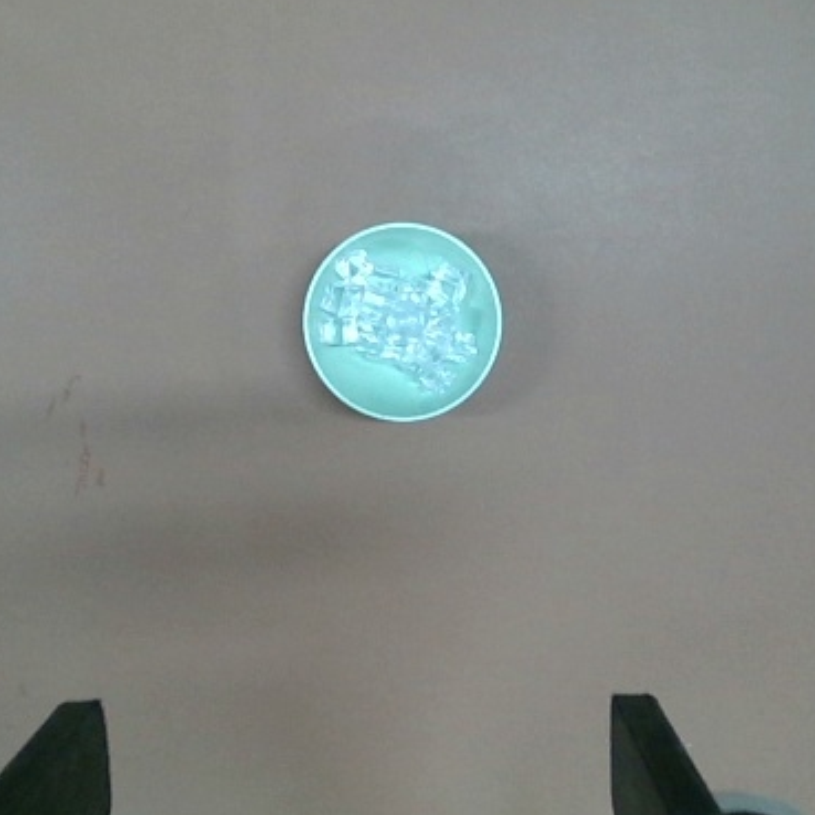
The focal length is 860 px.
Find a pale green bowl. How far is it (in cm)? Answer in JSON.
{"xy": [363, 385], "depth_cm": 60.8}
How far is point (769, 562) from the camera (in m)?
0.66
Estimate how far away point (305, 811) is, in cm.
70.1
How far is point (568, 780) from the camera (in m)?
0.69
